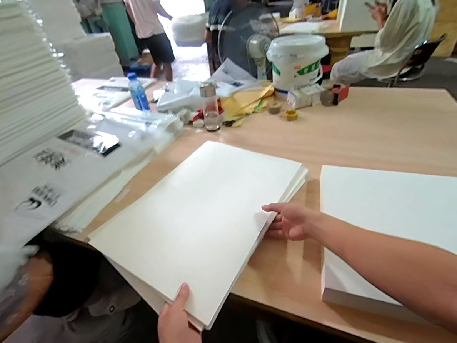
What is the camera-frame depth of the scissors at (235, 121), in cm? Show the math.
Edge pixels: (222, 123), (245, 117)
Physical span across the view ≈ 11.3 cm
Span in the image = √((245 - 222)² + (123 - 117)²) = 24 px
Focal length ≈ 230 px
Distance = focal length · physical span / span in the image = 230 · 11.3 / 24 = 108.3 cm
